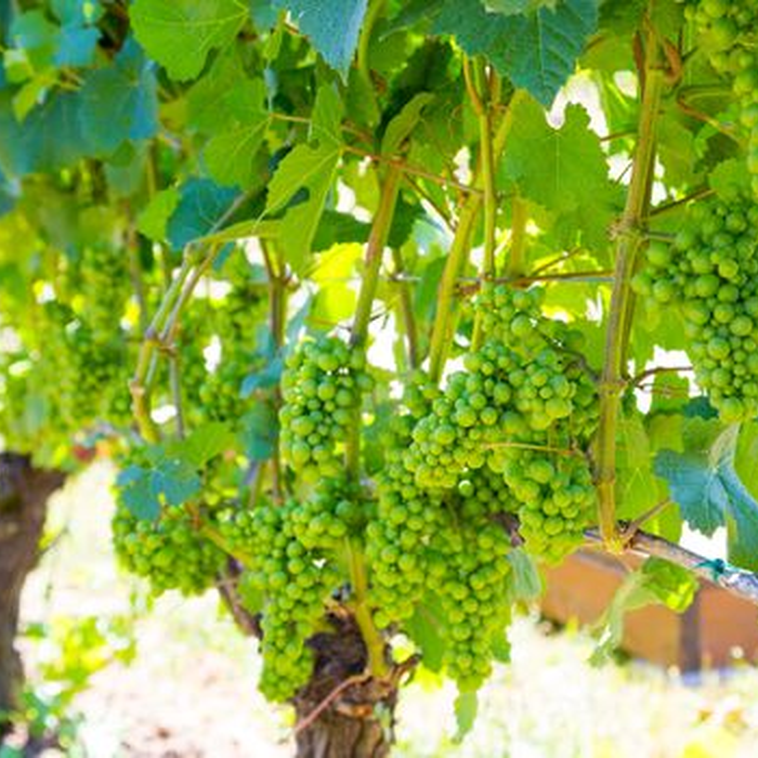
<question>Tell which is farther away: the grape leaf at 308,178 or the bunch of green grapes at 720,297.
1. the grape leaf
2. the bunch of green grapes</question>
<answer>1</answer>
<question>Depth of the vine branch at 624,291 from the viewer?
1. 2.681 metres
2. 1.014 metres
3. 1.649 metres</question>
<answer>2</answer>
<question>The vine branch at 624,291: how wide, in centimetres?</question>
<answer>1.0 centimetres</answer>
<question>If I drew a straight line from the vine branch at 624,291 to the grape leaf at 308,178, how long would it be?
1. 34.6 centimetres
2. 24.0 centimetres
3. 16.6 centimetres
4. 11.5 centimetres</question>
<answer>2</answer>
